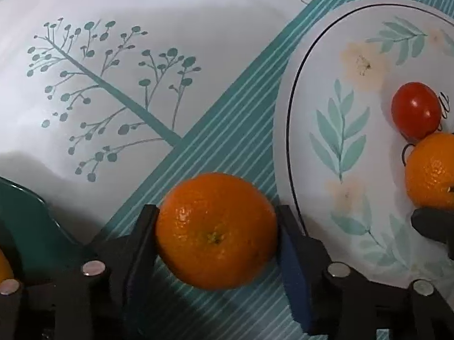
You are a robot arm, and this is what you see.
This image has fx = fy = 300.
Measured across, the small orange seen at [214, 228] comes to 1.7 in.
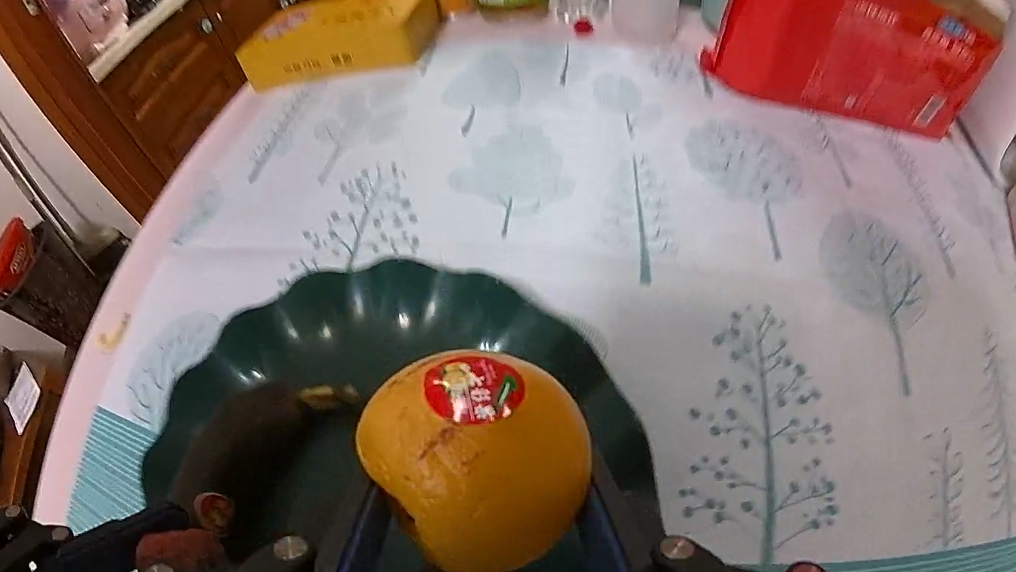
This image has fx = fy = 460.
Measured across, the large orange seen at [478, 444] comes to 1.8 in.
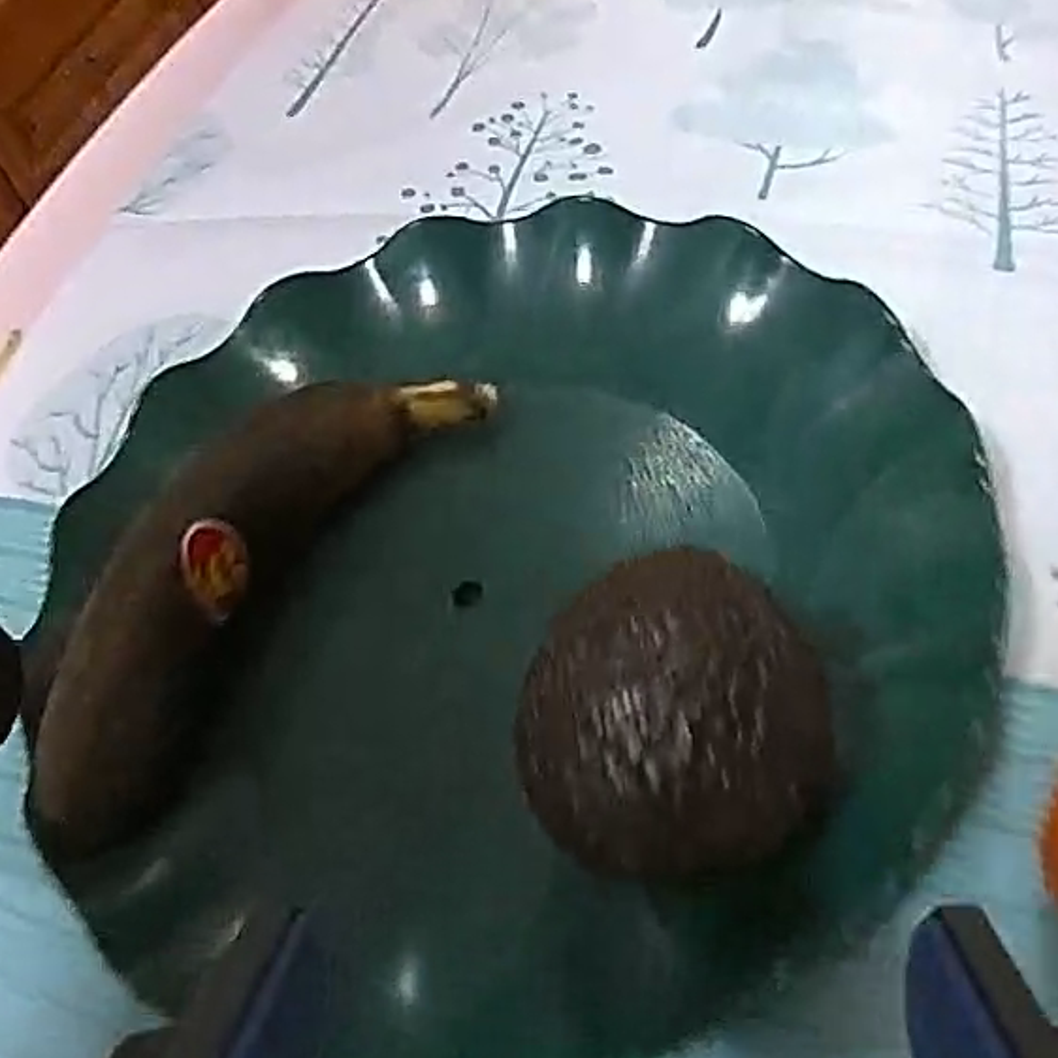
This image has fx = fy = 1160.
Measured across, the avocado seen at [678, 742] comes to 2.3 in.
